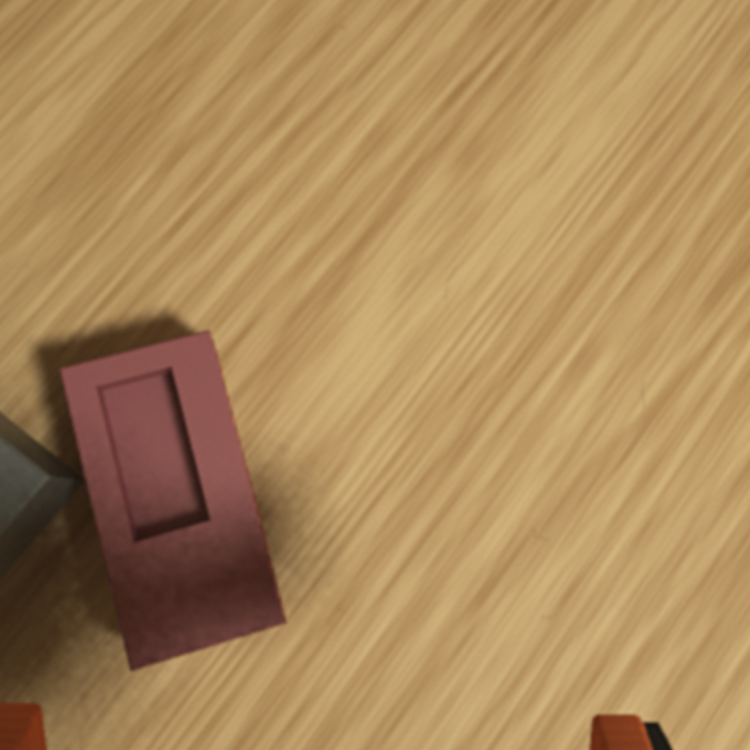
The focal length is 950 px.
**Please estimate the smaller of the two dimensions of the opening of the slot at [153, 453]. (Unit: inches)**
0.7

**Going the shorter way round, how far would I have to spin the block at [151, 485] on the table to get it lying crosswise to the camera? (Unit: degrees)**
74

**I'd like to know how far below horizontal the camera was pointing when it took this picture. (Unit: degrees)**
80

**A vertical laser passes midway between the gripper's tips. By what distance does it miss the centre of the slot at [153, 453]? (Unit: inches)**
2.2

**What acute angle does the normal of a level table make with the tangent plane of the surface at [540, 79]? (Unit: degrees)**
90

